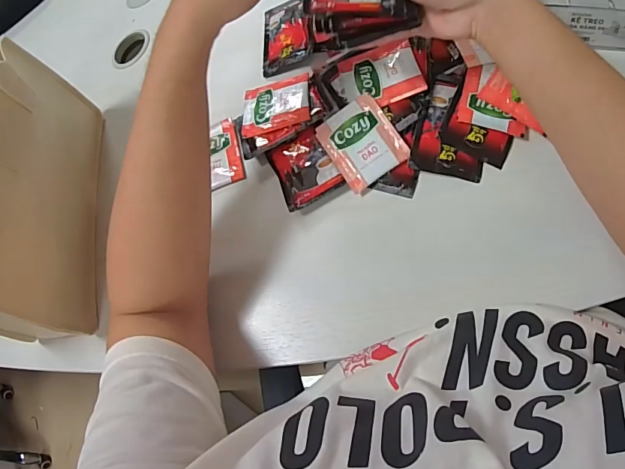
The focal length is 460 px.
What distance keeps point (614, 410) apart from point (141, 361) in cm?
31.2

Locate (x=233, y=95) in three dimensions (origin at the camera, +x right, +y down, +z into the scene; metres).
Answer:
(-0.091, -0.152, 0.493)

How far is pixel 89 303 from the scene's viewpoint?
0.464 metres

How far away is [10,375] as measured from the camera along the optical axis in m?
1.441

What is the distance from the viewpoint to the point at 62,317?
42.8cm

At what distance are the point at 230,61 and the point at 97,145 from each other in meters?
0.203

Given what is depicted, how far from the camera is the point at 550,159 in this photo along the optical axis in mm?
376

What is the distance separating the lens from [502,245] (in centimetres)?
37.9

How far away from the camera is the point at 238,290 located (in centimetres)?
43.7

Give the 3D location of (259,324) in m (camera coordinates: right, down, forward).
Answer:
(-0.050, 0.083, 0.421)

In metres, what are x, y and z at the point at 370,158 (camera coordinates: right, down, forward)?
(0.052, -0.068, 0.410)

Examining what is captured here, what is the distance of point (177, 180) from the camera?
0.336 m

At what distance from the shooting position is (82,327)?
0.457 meters

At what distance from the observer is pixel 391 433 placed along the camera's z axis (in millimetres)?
274
